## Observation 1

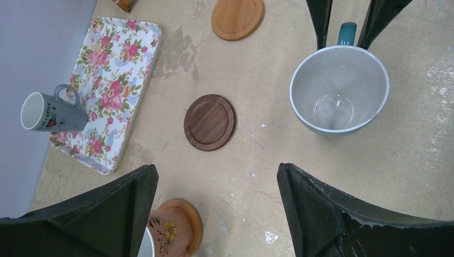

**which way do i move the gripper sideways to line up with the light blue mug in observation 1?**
Left.

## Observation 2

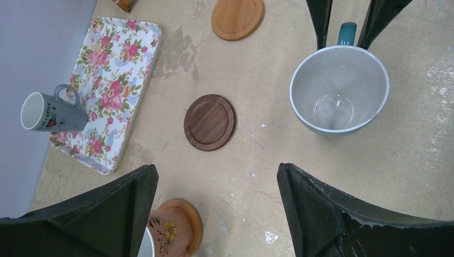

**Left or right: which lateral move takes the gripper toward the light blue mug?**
Left.

